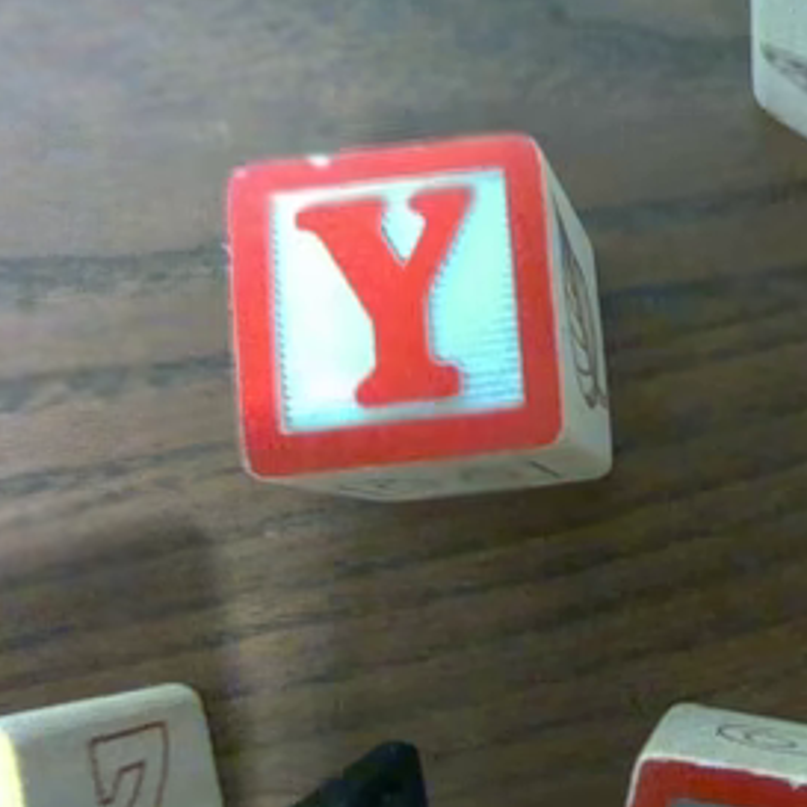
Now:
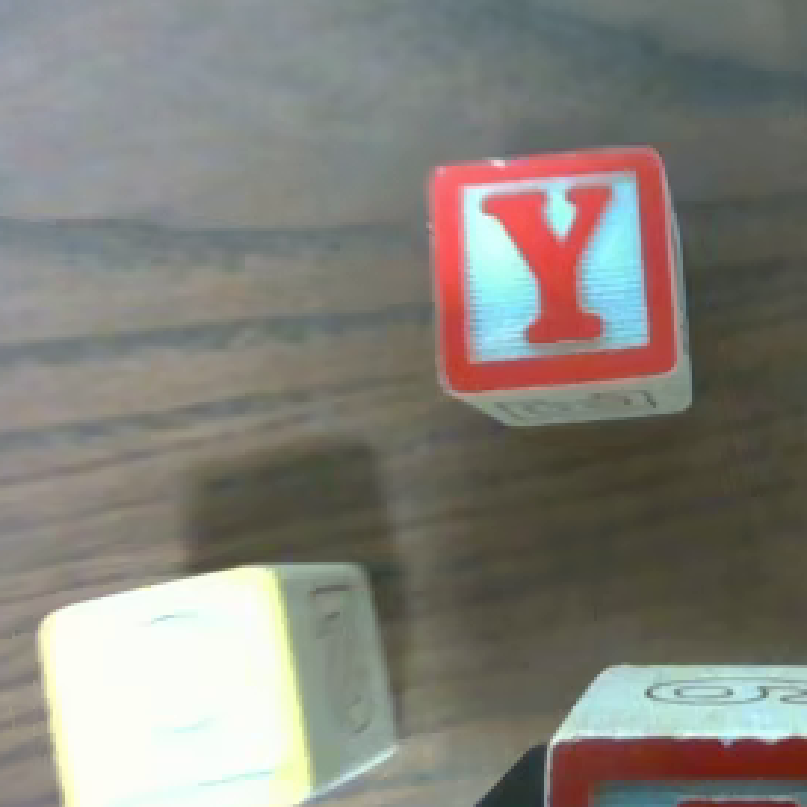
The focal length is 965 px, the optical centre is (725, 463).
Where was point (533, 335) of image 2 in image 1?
[367, 394]
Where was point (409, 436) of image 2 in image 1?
[254, 514]
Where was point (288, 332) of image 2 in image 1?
[100, 386]
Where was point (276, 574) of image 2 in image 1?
[16, 735]
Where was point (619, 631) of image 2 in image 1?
[523, 761]
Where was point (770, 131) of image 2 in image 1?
[704, 115]
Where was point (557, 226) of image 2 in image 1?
[398, 244]
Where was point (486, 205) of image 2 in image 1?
[302, 218]
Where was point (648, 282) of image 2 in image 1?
[522, 318]
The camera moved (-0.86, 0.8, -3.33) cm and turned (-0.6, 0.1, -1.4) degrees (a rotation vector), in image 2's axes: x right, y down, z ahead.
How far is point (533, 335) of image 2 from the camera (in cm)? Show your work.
In image 1: (367, 394)
Lens distortion: small
With the camera's turn undone = (367, 394) rotated by (0.6, -0.1, 1.4) degrees = (367, 375)
Disparity in x = 367 - 533 = -166 px
Pixels from centre = 367 - 725 = -358 px
Depth = (focal length * move right - pixels from centre * move ahead) / disparity = (965 * (-0.86) - (-358) * (-3.33)) / (-166) = (-829.9 - 1192.14) / (-166) = -2022.04 / (-166) = 12.2 cm
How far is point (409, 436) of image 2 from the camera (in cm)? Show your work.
In image 1: (254, 514)
Lens distortion: small
With the camera's turn undone = (254, 514) rotated by (0.6, -0.1, 1.4) degrees = (251, 492)
Disparity in x = 251 - 409 = -158 px
Pixels from centre = 251 - 725 = -474 px
Depth = (focal length * move right - pixels from centre * move ahead) / disparity = (965 * (-0.86) - (-474) * (-3.33)) / (-158) = (-829.9 - 1578.42) / (-158) = -2408.32 / (-158) = 15.2 cm
